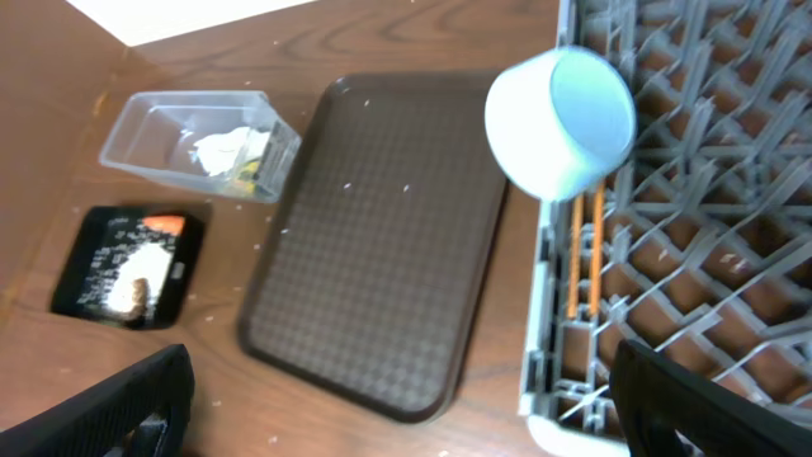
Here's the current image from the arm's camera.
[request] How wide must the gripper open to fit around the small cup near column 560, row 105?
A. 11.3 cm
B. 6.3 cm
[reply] A.
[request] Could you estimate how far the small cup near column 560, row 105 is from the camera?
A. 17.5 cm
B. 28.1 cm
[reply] B.
